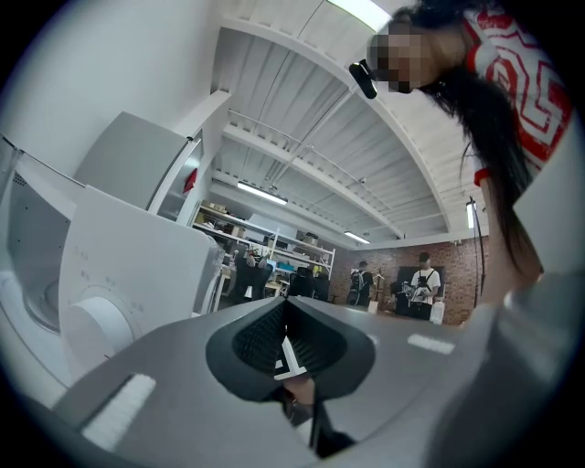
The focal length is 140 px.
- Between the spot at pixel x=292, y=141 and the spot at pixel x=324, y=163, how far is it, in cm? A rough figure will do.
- 66 centimeters
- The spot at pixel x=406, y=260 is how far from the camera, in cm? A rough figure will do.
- 318 centimeters
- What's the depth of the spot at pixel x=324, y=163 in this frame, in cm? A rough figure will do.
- 221 centimeters
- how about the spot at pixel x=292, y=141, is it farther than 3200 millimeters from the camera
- no
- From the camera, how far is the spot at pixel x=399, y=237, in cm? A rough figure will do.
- 354 centimeters
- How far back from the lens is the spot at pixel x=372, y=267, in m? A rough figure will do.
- 3.86 meters
